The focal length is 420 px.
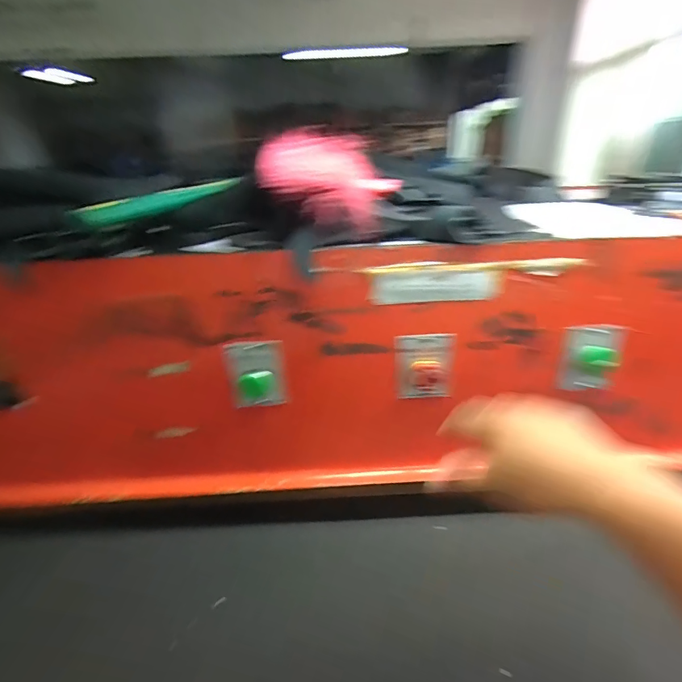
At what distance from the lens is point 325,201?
45.2cm

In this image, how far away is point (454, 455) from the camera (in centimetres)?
34.3

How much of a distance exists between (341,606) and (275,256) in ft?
1.674

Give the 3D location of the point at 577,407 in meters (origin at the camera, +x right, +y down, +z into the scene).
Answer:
(0.192, 0.054, 0.330)

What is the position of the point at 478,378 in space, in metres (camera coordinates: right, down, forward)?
(0.178, 0.048, 0.534)

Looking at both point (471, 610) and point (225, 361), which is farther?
point (471, 610)

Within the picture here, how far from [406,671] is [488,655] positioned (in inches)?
4.61

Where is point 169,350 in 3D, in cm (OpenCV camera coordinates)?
(-21.7, 1.2, 55.0)

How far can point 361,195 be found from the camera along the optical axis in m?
0.463

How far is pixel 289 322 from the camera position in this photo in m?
0.517

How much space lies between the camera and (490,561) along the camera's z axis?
1.996ft

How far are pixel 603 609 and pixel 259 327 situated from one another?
57.0 centimetres

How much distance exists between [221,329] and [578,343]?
17.60 inches

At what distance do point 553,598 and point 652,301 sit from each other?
0.421 meters

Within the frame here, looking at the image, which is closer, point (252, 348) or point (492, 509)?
point (252, 348)

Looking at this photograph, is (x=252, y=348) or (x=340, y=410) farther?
(x=340, y=410)

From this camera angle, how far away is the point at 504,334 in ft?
1.696

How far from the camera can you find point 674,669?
0.444 meters

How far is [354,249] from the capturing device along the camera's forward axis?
481mm

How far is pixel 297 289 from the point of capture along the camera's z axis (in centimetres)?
49.8

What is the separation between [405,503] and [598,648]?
0.301 metres
